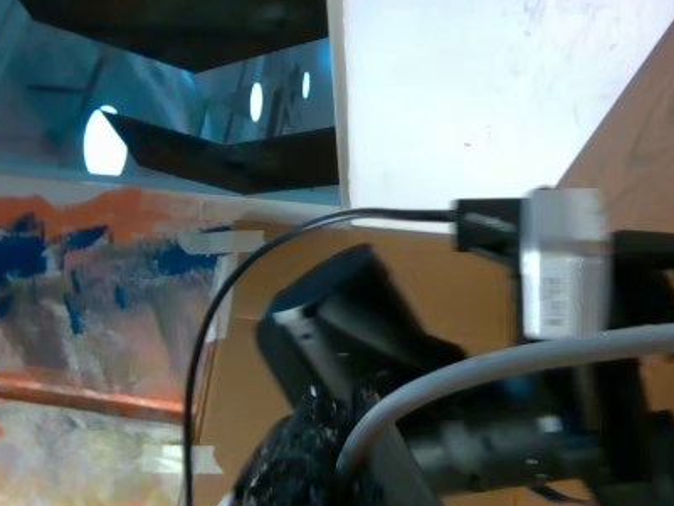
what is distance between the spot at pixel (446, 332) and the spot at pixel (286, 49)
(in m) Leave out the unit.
0.623
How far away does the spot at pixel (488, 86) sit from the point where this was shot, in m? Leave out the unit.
0.710
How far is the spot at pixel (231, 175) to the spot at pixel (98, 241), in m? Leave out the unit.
0.330
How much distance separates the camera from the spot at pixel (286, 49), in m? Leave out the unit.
0.774
